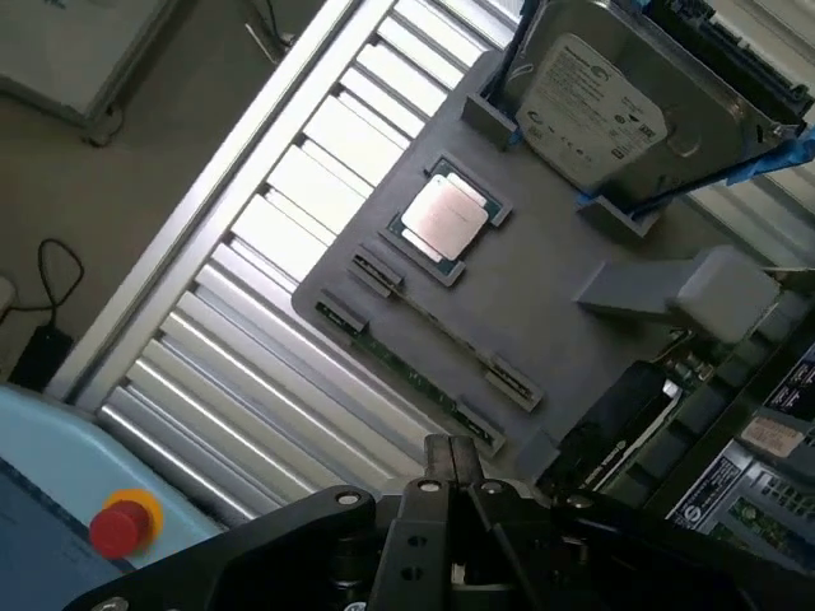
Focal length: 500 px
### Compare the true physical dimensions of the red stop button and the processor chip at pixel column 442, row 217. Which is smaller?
The red stop button

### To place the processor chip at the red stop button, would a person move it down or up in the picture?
Down

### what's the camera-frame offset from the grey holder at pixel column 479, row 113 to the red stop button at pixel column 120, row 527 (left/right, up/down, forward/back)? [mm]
Left by 202 mm; down by 234 mm; back by 10 mm

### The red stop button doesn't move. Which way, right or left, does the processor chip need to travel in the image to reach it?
Left

